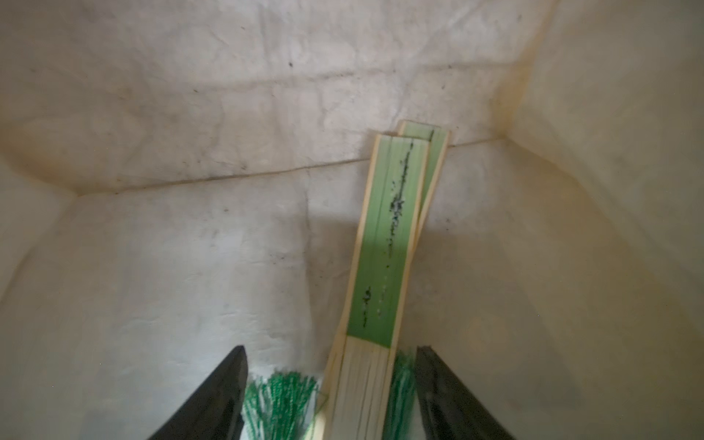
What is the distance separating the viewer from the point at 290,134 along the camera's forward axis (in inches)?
5.81

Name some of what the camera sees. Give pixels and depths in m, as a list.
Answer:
- tote bag [190, 114]: 0.142 m

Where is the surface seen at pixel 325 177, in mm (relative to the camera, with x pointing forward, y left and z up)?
(151, 9, 24)

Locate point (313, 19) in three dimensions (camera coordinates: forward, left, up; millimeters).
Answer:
(121, 13, 92)

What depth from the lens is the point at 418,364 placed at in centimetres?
9.2

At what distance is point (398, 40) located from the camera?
4.95 inches

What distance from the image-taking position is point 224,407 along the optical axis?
0.075 m

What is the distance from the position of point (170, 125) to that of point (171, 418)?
0.139 metres

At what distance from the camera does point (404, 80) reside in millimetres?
136

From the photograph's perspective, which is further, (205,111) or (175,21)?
(205,111)

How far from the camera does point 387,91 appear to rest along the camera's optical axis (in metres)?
0.139

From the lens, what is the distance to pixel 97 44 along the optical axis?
122 millimetres

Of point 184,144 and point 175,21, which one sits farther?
point 184,144

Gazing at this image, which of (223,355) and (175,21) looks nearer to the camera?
(175,21)

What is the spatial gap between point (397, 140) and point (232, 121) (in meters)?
0.095

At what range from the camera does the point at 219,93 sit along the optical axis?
0.138 meters

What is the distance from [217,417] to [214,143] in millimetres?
130

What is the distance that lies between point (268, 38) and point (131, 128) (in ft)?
0.309
